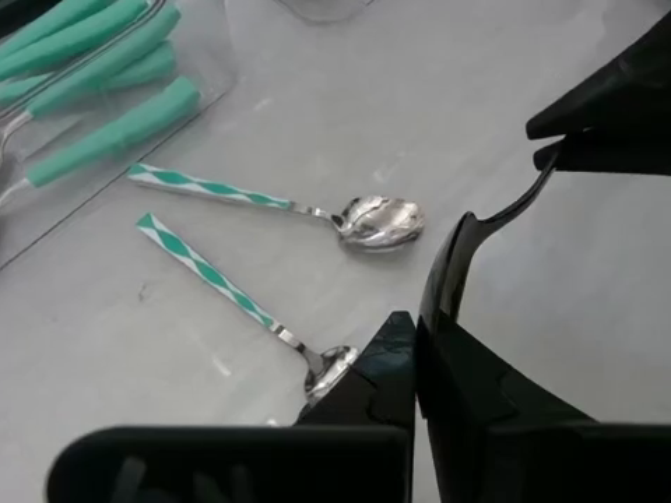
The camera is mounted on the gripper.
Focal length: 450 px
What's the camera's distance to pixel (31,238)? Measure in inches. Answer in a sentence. Looking through the camera, pixel (31,238) is about 10.5 inches away.
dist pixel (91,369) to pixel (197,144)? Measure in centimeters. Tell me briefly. Straight-line distance, pixel (91,369) to pixel (197,144): 14.4 centimeters.
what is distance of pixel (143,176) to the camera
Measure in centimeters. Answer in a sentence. Pixel (143,176) sits 27.2 centimeters from the camera.
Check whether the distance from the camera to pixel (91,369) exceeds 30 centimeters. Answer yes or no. No
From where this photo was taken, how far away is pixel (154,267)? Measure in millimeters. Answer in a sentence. Pixel (154,267) has a depth from the camera of 259 millimeters.
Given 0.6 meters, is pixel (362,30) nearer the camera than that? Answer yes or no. Yes
